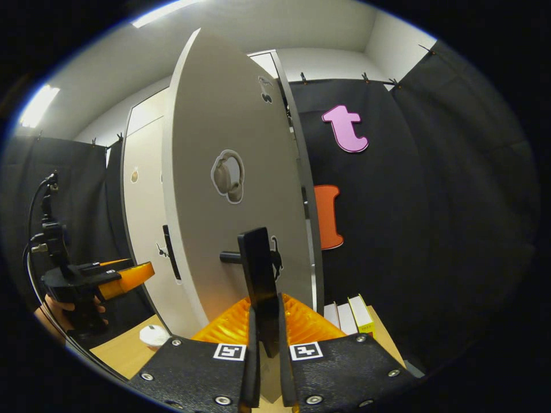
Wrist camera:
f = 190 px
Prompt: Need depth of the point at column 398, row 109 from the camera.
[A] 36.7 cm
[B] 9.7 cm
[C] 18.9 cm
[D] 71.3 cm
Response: [D] 71.3 cm

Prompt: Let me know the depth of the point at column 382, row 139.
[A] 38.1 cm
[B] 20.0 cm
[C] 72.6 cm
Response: [C] 72.6 cm

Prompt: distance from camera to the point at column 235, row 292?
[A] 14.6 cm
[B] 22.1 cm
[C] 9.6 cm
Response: [A] 14.6 cm

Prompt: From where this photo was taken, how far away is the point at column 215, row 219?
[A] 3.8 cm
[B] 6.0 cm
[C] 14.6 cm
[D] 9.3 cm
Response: [C] 14.6 cm

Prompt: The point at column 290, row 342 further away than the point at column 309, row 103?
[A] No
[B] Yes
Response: [A] No

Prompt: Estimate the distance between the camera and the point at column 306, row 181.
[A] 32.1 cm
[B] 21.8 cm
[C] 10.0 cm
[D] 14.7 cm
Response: [A] 32.1 cm

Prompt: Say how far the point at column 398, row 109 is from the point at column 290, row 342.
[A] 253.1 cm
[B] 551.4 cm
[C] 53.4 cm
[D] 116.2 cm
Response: [D] 116.2 cm

